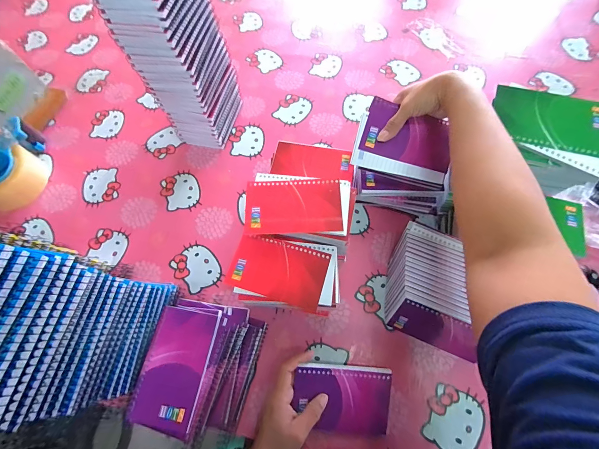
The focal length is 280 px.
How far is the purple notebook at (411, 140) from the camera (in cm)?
40.3
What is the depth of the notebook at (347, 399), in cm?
36.9
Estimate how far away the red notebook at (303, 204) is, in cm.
38.2
